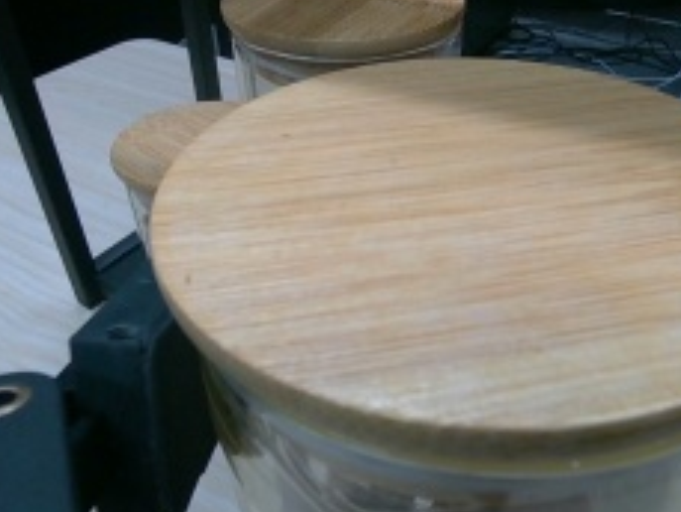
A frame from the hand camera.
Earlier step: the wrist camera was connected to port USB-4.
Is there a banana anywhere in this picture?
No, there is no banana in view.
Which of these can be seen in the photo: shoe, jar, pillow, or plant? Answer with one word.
Jar
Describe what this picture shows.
Three clear containers with round wooden lids stand close together beside dark robot or frame parts, with a pale wood-grain surface on the left and some thin wires in the background.
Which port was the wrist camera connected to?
The wrist camera was connected to port USB-4.
Does the surface at (614, 251) sit beyond the 10 centimetres mark from the camera?
Nope.
Give the depth of the round bamboo lid at pixel (486, 254) relative to the camera.
6.5 centimetres.
